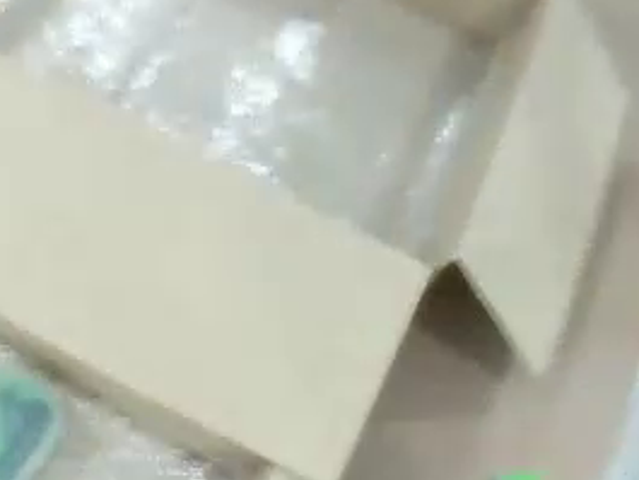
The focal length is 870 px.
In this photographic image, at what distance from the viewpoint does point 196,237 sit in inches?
17.82

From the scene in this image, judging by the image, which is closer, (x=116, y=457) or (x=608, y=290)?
(x=116, y=457)

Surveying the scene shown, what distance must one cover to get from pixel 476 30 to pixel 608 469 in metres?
0.33

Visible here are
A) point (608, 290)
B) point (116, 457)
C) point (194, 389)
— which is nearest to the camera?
point (194, 389)

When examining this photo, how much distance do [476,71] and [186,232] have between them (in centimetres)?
28.7

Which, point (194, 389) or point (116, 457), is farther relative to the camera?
point (116, 457)

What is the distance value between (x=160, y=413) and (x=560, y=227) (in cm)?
26.5

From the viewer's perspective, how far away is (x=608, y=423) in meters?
0.55

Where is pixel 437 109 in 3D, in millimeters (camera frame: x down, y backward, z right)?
(-91, -611, 84)

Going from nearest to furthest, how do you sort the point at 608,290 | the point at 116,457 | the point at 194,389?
1. the point at 194,389
2. the point at 116,457
3. the point at 608,290

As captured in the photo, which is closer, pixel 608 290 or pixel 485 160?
pixel 485 160

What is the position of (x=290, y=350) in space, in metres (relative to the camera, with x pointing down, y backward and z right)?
(0.056, -0.439, -0.014)

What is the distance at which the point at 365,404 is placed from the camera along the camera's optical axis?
42.6 cm

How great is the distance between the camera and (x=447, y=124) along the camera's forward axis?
0.61 m

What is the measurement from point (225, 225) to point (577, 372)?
0.867ft

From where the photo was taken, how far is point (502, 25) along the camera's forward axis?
24.44 inches

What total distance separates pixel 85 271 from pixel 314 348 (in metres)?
0.13

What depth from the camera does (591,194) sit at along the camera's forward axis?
554 millimetres

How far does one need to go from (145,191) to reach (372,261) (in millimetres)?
125

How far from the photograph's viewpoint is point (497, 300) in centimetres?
48.6

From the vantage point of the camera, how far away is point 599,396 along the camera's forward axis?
22.02 inches

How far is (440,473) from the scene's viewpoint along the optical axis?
0.52 metres

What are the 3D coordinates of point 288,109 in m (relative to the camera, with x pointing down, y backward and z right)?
(-0.087, -0.582, -0.020)
